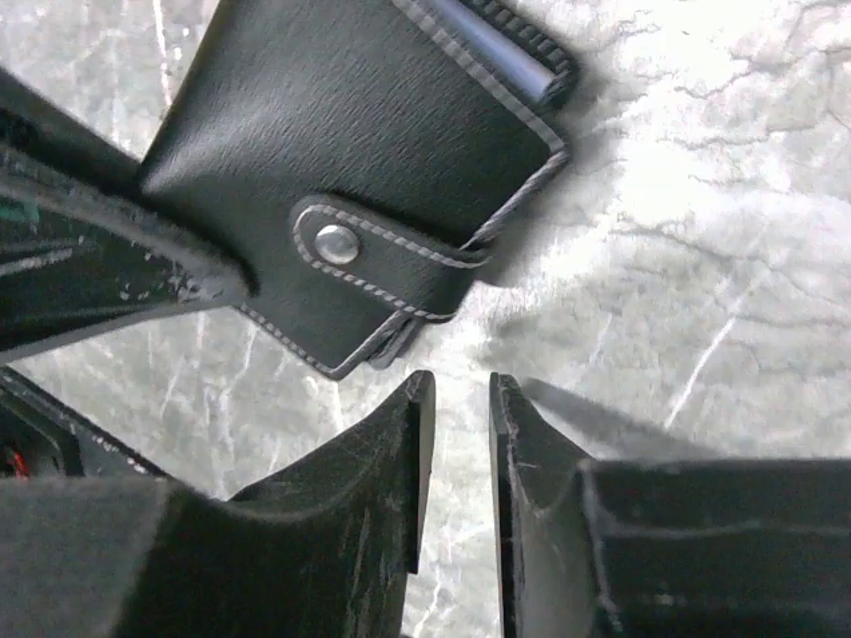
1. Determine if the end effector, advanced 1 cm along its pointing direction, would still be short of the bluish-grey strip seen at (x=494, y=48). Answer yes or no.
Yes.
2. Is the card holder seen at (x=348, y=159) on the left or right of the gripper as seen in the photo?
Left.
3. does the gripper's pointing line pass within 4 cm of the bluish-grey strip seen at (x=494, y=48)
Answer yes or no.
No.
